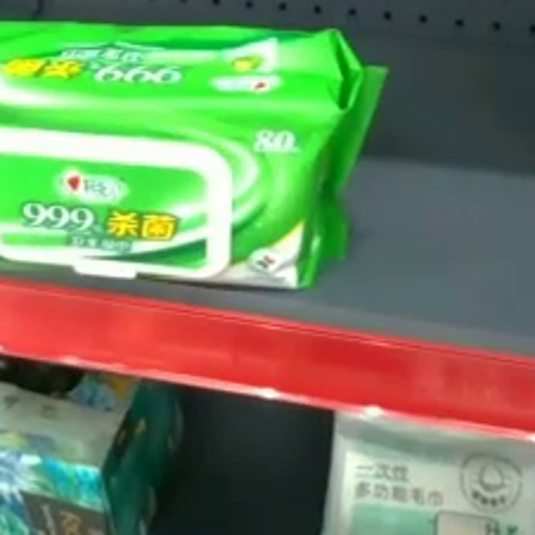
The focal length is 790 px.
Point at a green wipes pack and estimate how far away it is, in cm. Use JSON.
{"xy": [124, 152], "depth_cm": 30.3}
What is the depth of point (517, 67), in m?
0.504
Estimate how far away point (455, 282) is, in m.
0.369
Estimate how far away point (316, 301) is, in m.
0.356
